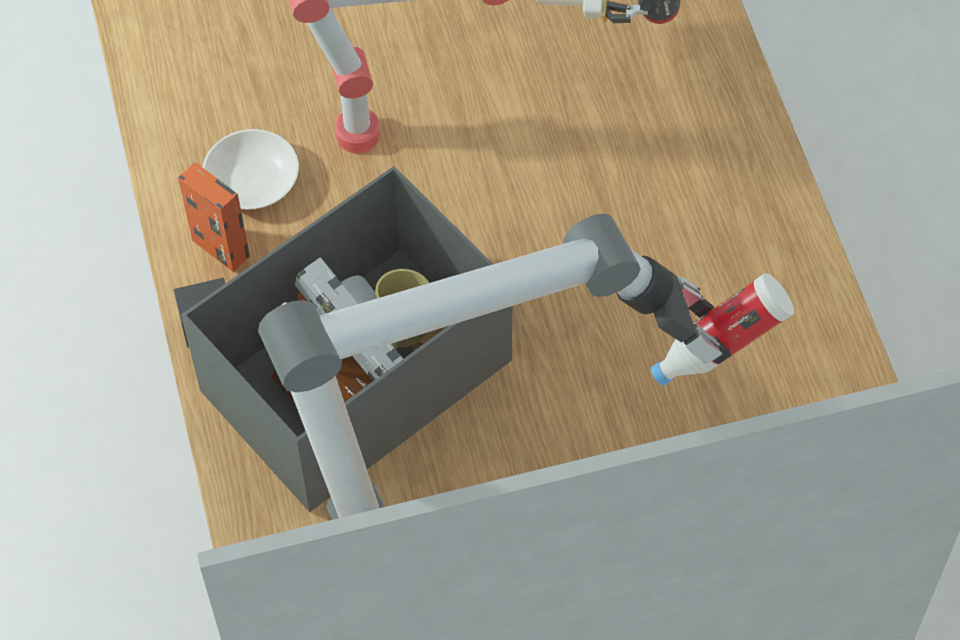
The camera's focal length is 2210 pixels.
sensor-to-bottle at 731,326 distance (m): 2.9
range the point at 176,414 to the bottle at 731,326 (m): 1.4
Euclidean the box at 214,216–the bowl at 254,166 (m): 0.2
